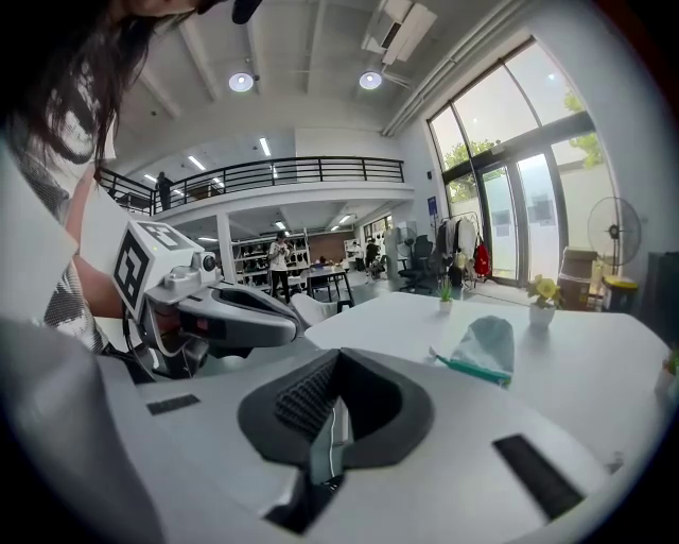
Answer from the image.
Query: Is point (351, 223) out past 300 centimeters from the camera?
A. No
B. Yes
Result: B
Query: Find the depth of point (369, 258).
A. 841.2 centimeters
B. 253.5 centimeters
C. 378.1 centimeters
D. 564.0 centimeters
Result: D
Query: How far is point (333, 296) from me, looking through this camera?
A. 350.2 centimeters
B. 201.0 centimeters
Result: A
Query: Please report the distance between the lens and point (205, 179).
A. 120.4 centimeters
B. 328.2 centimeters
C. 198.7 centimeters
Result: B
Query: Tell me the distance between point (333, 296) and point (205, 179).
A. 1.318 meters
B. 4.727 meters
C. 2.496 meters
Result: B
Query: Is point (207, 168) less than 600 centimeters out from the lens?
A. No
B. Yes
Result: B
